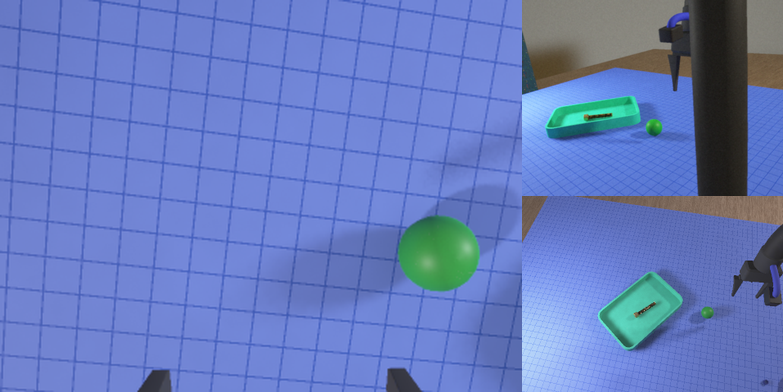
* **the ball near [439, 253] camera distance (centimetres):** 19.3
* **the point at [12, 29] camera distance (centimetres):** 22.3
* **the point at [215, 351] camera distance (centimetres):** 23.1
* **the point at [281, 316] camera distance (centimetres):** 23.1
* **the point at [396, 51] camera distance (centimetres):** 22.7
